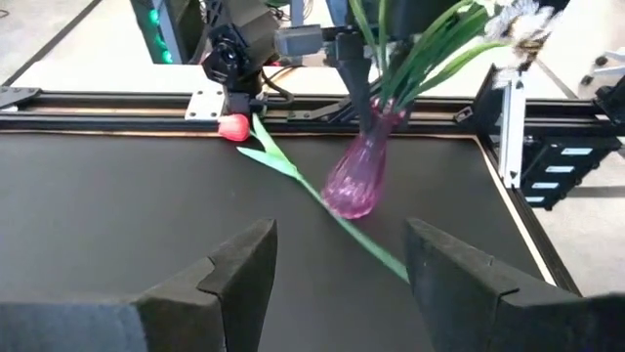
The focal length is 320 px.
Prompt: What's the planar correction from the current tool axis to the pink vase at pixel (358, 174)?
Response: 3.4 centimeters to the right, 5.0 centimeters down.

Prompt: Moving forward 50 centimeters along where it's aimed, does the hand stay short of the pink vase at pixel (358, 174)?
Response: Nope.

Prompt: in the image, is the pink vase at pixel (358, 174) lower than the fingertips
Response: Nope.

